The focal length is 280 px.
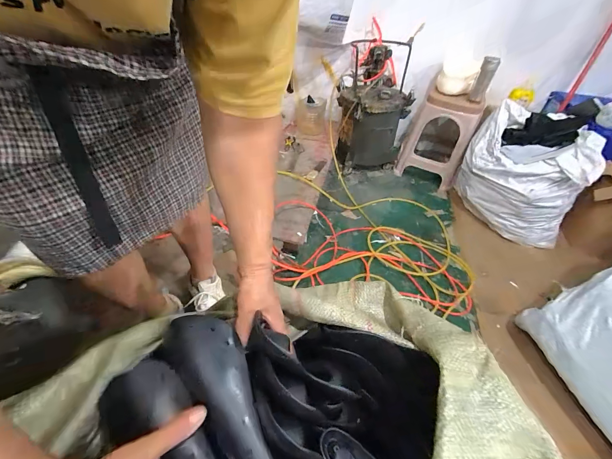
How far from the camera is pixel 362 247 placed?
123.9 centimetres

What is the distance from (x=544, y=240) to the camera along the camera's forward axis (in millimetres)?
1281

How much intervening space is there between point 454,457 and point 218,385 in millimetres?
237

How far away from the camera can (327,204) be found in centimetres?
140.3

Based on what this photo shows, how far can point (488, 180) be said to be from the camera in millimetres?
1256

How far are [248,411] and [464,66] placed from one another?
1.647 meters

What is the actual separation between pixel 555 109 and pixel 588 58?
23.4 cm

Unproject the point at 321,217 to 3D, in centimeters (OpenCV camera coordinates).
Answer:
(7.1, -5.6, 130.8)

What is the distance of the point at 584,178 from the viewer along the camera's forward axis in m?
1.096

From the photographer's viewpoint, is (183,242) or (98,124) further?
(183,242)

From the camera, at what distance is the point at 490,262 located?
1.277m

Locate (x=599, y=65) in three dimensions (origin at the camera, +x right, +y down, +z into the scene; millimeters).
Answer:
(1286, -717, 1225)

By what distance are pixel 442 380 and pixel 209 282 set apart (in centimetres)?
62.6

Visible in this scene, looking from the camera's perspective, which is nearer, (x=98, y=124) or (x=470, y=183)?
(x=98, y=124)

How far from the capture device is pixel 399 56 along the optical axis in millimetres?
1439

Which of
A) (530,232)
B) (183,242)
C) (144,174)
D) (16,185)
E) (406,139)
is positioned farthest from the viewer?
(406,139)

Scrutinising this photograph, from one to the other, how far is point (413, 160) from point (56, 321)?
5.486ft

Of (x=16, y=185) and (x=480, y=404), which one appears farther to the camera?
(x=16, y=185)

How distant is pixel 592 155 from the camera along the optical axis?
3.542 feet

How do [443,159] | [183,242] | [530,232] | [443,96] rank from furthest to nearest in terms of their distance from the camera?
[443,159], [443,96], [530,232], [183,242]

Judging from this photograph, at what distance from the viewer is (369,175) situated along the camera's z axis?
1736 millimetres

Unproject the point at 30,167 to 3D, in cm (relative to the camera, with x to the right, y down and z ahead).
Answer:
(-35.8, -8.0, 36.3)

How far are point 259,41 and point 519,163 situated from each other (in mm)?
1316
